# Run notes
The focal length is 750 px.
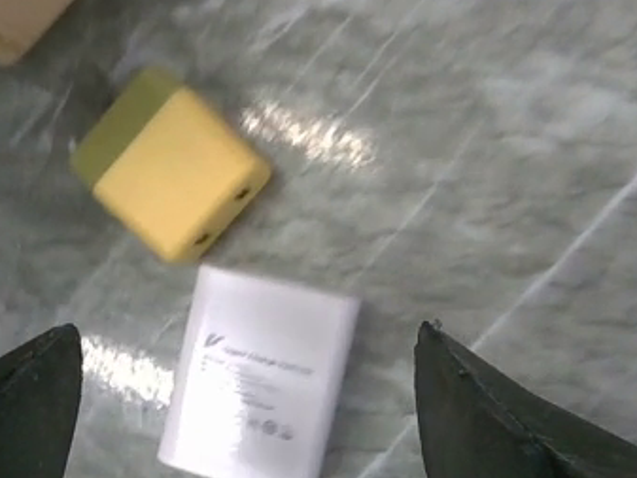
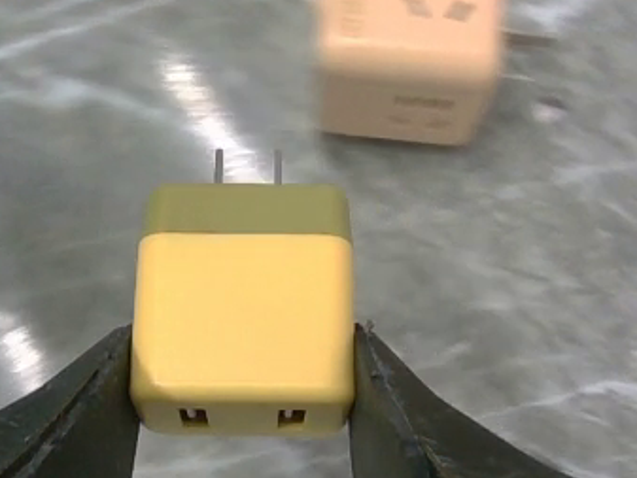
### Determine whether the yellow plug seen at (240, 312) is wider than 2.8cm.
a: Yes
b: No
a

